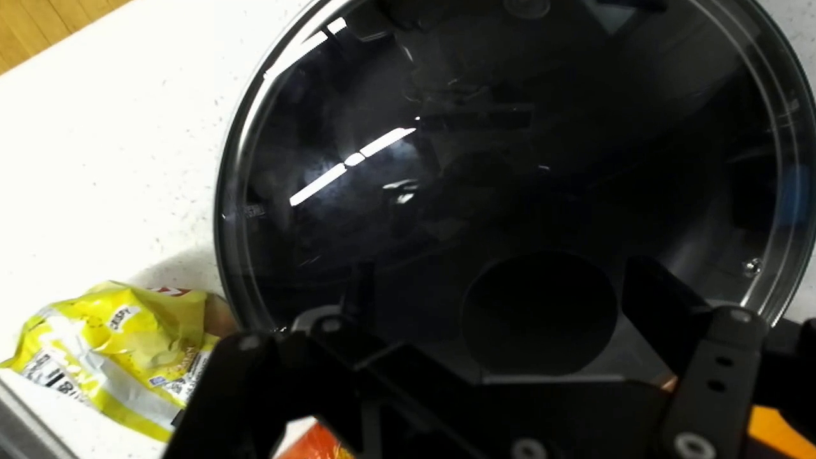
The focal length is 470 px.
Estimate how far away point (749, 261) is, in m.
0.242
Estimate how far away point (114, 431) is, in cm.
34.6
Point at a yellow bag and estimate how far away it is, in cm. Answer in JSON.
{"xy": [115, 348], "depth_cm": 24.0}
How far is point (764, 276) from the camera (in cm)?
23.7
